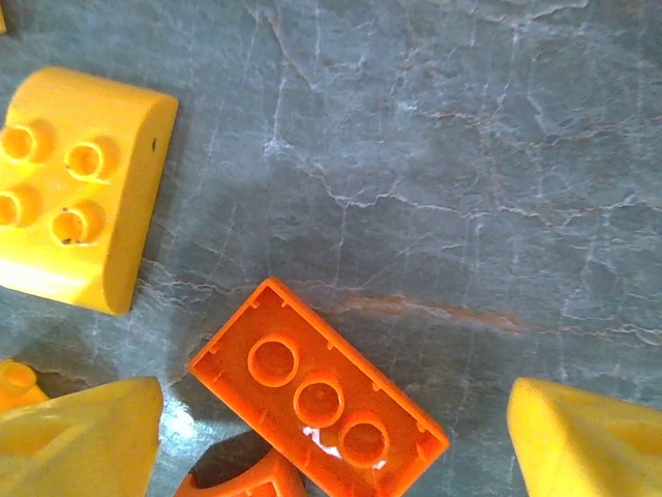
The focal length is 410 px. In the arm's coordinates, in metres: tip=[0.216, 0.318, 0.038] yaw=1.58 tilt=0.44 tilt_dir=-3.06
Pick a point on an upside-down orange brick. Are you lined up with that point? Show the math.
Upside-down orange brick: pixel (321, 400)
Going straight down, the gripper lands at: (338, 377)
Offset right in the picture ≈ -0.005 m
Offset up in the picture ≈ -0.006 m
Picture right, in the arm's axes = (cos(yaw), sin(yaw)) = (cos(1.58), sin(1.58)) = (-0.009, 1.000)
Picture up, in the arm's axes = (-sin(yaw), cos(yaw)) = (-1.000, -0.009)
Move = offset right * picture right + offset up * picture up = -0.005 * (-0.009, 1.000) + (-0.006) * (-1.000, -0.009) = (0.006, -0.005) m
Goal = tip + move = (0.216, 0.318) + (0.006, -0.005) = (0.222, 0.313) m
Length of the move = sqrt(0.006^2 + (-0.005)^2) = 0.008 m
Lined up (within 0.02 m)? 0.008 < 0.02, so yes
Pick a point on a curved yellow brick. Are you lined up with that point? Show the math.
Curved yellow brick: pixel (78, 186)
Going straight down, the gripper lands at: (338, 377)
Offset right in the picture ≈ -0.062 m
Offset up in the picture ≈ 0.050 m
Picture right, in the arm's axes = (cos(yaw), sin(yaw)) = (cos(1.58), sin(1.58)) = (-0.009, 1.000)
Picture up, in the arm's axes = (-sin(yaw), cos(yaw)) = (-1.000, -0.009)
Move = offset right * picture right + offset up * picture up = -0.062 * (-0.009, 1.000) + 0.050 * (-1.000, -0.009) = (-0.049, -0.062) m
Goal = tip + move = (0.216, 0.318) + (-0.049, -0.062) = (0.167, 0.256) m
Length of the move = sqrt((-0.049)^2 + (-0.062)^2) = 0.079 m
Lined up (within 0.02 m)? 0.079 >= 0.02, so no
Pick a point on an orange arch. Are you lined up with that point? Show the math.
Orange arch: pixel (240, 480)
Going straight down, the gripper lands at: (338, 377)
Offset right in the picture ≈ -0.025 m
Offset up in the picture ≈ -0.026 m
Picture right, in the arm's axes = (cos(yaw), sin(yaw)) = (cos(1.58), sin(1.58)) = (-0.009, 1.000)
Picture up, in the arm's axes = (-sin(yaw), cos(yaw)) = (-1.000, -0.009)
Move = offset right * picture right + offset up * picture up = -0.025 * (-0.009, 1.000) + (-0.026) * (-1.000, -0.009) = (0.026, -0.025) m
Goal = tip + move = (0.216, 0.318) + (0.026, -0.025) = (0.242, 0.293) m
Length of the move = sqrt(0.026^2 + (-0.025)^2) = 0.036 m
Lined up (within 0.02 m)? 0.036 >= 0.02, so no
